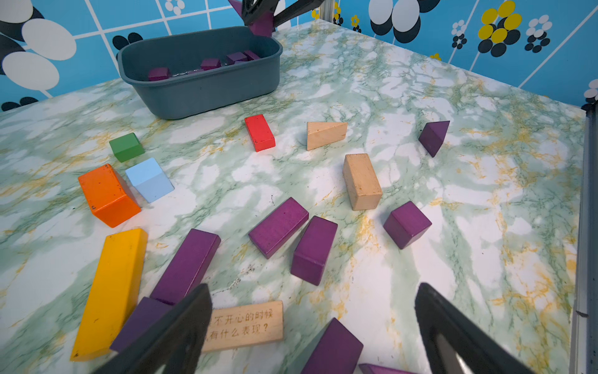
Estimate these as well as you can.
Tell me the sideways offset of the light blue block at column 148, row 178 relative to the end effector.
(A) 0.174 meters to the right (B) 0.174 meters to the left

B

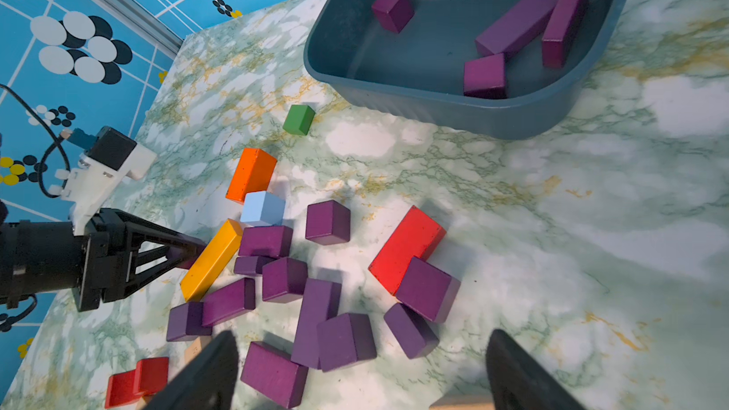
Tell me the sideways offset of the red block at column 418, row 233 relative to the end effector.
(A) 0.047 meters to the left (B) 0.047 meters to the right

B

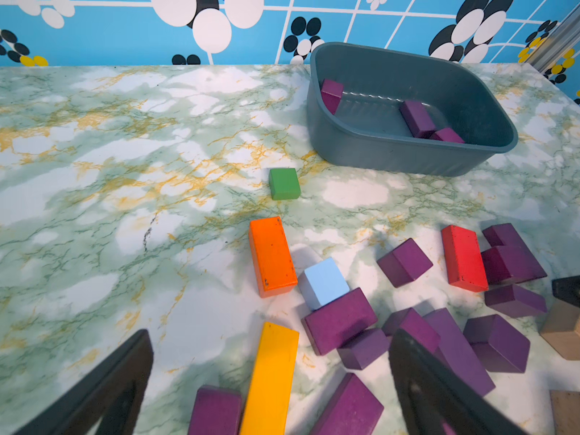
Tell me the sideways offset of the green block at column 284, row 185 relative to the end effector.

0.020 meters to the right

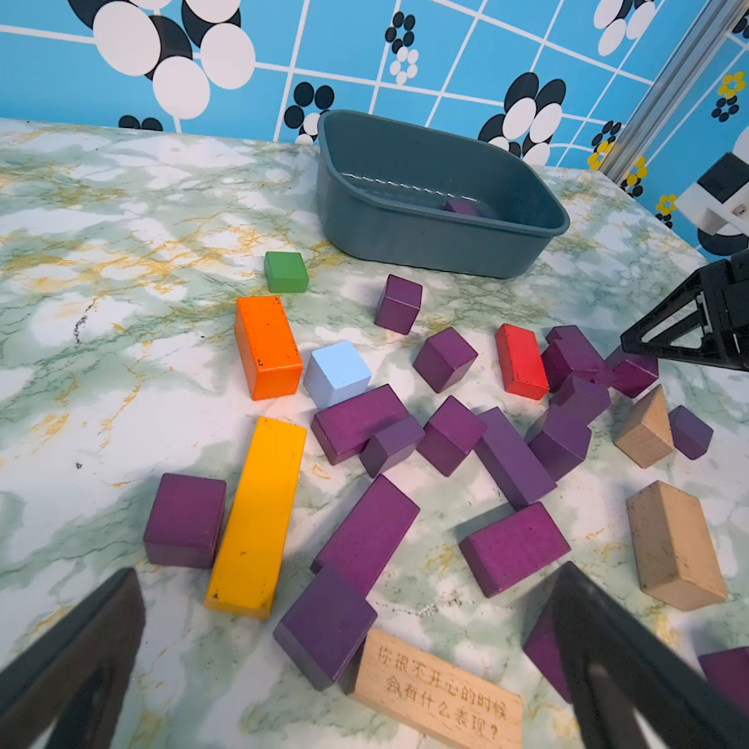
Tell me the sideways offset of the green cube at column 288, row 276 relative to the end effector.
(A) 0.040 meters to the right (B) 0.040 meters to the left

B

